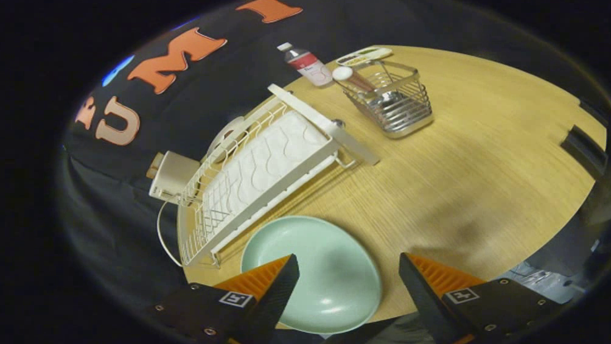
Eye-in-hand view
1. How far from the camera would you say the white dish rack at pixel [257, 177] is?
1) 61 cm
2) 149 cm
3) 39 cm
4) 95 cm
3
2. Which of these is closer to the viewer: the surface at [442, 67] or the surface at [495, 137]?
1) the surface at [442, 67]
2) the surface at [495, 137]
2
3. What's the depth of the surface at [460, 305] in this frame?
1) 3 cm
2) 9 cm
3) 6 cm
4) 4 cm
4
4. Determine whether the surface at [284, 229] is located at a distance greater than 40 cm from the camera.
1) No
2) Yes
1
